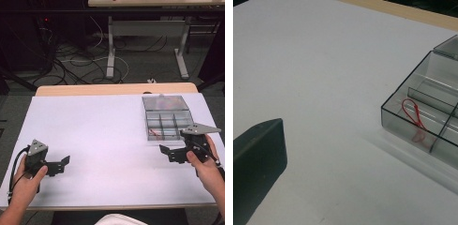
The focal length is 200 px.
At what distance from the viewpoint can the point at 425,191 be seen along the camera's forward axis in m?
0.191

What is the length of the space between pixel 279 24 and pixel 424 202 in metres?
0.441

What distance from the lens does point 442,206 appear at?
180 mm

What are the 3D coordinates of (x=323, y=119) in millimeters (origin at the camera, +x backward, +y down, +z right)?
(-266, 9, -28)

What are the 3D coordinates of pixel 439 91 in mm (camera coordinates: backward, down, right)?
(-268, -29, 129)

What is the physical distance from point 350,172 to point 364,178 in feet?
0.055

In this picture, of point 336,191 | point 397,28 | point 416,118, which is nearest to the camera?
point 336,191

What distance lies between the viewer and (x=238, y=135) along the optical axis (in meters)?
0.269

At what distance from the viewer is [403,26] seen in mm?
392

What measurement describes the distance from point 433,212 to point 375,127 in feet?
0.361

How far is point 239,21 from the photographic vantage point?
1.597ft

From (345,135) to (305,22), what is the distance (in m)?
0.313

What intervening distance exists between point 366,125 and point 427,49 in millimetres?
188

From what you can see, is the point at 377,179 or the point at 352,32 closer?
the point at 377,179

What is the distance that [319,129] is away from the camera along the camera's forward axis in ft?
0.843

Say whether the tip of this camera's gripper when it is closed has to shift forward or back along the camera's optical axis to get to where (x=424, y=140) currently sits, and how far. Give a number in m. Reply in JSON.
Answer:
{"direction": "forward", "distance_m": 0.086}

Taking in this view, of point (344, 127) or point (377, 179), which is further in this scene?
point (344, 127)

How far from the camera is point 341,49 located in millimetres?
366

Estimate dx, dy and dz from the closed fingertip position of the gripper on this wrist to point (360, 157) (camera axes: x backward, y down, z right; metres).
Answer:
(-0.113, 0.044, -0.003)

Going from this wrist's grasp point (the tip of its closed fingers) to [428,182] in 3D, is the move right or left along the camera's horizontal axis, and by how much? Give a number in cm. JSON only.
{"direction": "right", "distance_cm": 6.3}

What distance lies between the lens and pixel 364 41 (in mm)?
372

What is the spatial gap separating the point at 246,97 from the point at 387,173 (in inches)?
9.06

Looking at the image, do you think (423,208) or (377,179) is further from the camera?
(377,179)

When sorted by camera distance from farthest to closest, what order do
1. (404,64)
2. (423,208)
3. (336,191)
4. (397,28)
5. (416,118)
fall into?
(397,28)
(404,64)
(416,118)
(336,191)
(423,208)

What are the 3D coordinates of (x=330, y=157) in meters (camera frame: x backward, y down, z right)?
(-0.231, 0.050, -0.017)

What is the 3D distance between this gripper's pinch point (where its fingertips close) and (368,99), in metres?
0.169

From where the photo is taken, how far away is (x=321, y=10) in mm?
477
